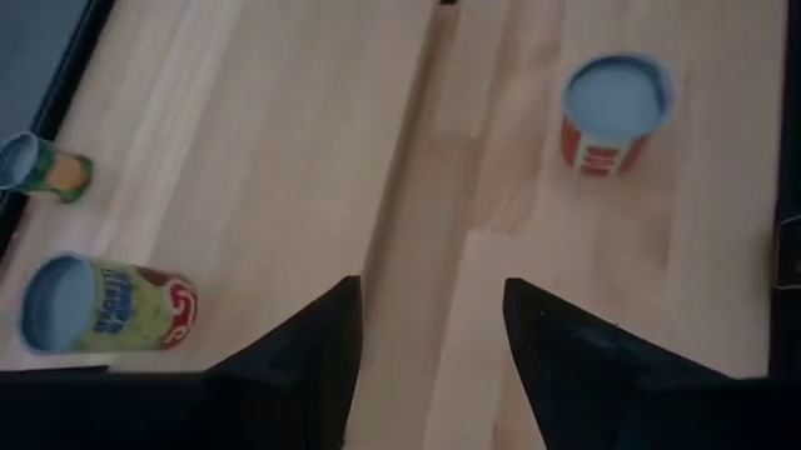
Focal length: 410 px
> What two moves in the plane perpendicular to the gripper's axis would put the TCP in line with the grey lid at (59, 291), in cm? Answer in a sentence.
Aligning the claw with the grey lid at (59, 291) in gripper coordinates takes 23.3 centimetres left and 7.1 centimetres down.
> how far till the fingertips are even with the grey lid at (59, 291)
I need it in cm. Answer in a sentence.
The forward distance from the fingertips along the gripper's axis to the grey lid at (59, 291) is 13.2 centimetres.
